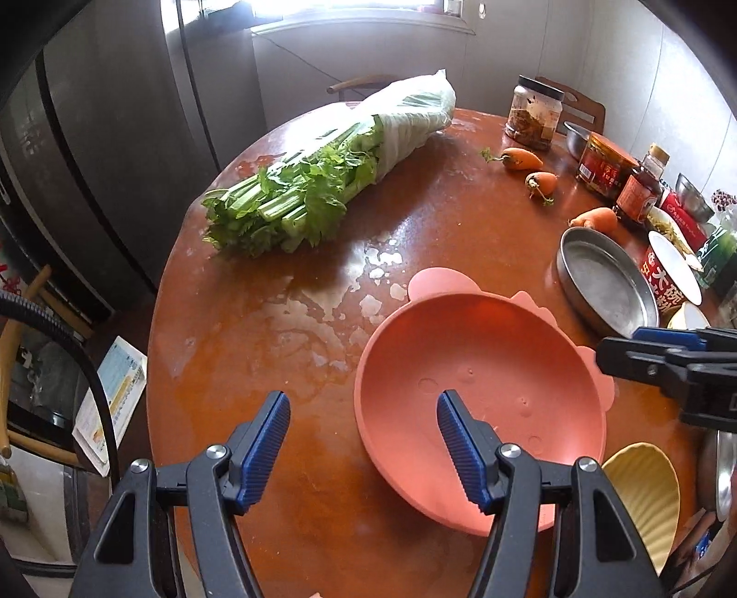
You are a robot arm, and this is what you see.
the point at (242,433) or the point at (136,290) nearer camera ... the point at (242,433)
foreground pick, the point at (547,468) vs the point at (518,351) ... the point at (547,468)
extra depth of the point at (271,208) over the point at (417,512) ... 2 inches
